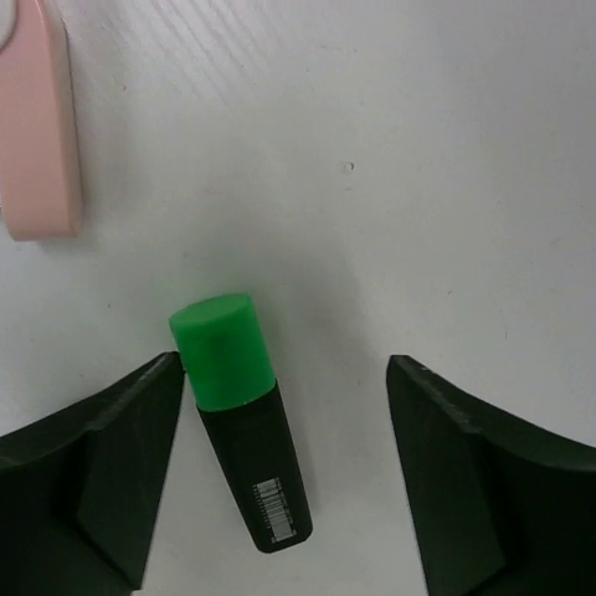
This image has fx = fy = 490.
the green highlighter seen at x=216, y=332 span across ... 2.6 cm
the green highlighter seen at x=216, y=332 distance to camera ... 14.6 cm
